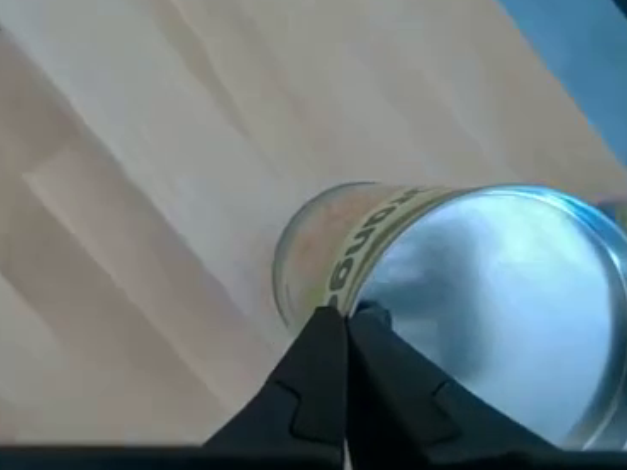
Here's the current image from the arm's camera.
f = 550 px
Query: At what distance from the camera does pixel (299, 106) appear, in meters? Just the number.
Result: 0.245
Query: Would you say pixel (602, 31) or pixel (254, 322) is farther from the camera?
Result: pixel (602, 31)
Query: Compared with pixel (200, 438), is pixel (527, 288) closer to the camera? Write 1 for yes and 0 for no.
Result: 1
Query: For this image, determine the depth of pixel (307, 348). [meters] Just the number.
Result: 0.083
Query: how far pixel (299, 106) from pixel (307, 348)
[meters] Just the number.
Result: 0.178
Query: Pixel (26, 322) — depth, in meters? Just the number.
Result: 0.335
